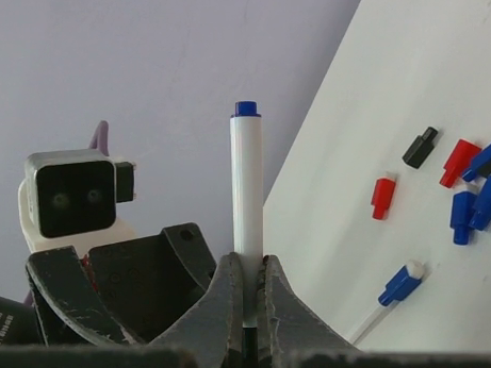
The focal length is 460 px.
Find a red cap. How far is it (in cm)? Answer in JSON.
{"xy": [464, 151], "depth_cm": 30.8}
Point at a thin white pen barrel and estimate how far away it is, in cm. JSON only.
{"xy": [245, 119], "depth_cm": 11.8}
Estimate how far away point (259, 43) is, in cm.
68.7
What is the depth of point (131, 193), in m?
0.27
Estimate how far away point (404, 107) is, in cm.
42.7
